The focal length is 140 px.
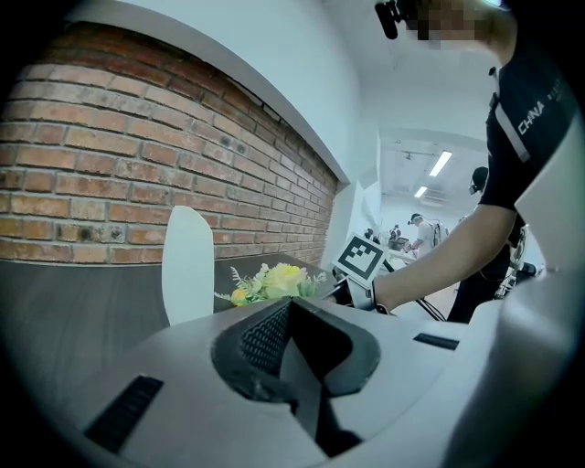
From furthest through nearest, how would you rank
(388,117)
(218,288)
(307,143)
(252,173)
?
1. (388,117)
2. (307,143)
3. (252,173)
4. (218,288)

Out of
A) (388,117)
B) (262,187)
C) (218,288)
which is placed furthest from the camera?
(388,117)

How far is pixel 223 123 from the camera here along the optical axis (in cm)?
39.1

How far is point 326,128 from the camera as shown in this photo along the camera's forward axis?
693 mm

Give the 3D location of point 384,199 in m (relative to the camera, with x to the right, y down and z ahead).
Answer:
(3.217, -1.109, 4.222)

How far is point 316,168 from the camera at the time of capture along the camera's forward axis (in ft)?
3.126

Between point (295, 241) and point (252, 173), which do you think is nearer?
point (252, 173)

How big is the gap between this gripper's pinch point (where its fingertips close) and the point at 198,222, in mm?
156

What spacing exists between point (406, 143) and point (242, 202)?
3.551 metres

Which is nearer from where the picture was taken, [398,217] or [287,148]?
[287,148]

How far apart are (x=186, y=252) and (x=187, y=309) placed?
84mm

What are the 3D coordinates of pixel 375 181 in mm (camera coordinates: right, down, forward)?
(964, -581, 1405)

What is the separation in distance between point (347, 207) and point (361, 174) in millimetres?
348

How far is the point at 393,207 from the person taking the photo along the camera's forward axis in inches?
159.23

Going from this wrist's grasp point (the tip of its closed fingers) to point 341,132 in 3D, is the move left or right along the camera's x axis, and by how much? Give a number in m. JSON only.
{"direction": "right", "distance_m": 0.361}

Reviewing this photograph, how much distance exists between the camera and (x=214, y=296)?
292 millimetres

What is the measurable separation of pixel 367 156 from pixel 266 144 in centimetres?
107.4

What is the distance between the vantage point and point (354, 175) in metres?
1.210

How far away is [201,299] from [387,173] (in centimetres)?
479.4

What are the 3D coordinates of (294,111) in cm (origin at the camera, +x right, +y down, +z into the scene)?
(1.3, -51.7, 48.0)

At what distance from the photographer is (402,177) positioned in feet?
11.120

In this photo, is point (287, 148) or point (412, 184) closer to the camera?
point (287, 148)

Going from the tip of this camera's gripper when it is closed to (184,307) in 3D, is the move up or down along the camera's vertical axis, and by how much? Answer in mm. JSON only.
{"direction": "down", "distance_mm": 51}

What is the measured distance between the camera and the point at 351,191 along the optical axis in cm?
126.2

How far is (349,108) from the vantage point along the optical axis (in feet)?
3.087

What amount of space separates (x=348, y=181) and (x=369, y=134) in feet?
1.893

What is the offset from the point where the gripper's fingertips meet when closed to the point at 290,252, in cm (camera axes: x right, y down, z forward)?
(-1.9, 8.7, 79.6)
